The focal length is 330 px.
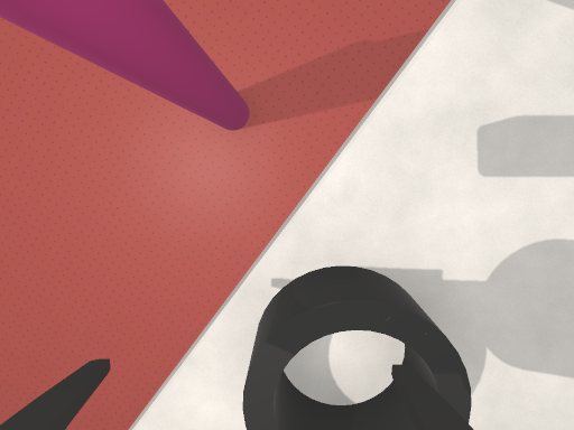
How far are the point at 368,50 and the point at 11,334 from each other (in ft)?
4.23

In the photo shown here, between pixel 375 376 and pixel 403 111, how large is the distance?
0.16 m

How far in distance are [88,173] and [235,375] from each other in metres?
0.89

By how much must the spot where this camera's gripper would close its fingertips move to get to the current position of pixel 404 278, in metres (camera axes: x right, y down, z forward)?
(0.080, -0.014, 0.081)

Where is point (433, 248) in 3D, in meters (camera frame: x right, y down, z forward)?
(0.083, 0.019, 0.188)

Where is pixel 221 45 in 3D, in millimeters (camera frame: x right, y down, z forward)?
(-167, -432, 837)

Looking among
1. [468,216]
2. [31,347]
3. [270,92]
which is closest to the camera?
[468,216]

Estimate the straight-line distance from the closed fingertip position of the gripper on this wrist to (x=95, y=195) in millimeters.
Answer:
953

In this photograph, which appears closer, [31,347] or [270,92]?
[270,92]

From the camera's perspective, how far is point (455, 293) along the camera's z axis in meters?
0.19

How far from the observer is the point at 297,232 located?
0.19 m

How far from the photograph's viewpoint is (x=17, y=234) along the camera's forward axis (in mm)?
928

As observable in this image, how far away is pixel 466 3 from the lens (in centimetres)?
16.7

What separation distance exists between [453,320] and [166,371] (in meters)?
1.00

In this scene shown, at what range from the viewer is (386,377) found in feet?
0.66

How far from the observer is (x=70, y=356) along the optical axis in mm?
983

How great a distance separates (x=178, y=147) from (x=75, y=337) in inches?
25.47

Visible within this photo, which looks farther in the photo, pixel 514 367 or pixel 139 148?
pixel 139 148

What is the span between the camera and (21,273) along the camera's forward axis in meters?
0.95

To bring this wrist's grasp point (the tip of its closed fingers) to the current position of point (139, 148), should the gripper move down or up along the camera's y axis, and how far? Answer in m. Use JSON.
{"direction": "up", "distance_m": 0.230}

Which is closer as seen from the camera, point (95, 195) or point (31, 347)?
point (95, 195)

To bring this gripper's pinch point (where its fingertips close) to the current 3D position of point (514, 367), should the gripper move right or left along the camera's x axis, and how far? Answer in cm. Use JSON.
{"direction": "right", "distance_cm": 14.8}

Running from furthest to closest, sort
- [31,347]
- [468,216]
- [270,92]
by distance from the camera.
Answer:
[31,347], [270,92], [468,216]

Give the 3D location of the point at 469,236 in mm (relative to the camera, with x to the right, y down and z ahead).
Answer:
(103, 12, 186)

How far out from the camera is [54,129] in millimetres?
880

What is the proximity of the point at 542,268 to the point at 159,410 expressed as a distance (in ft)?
0.81

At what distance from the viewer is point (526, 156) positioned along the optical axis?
0.585ft
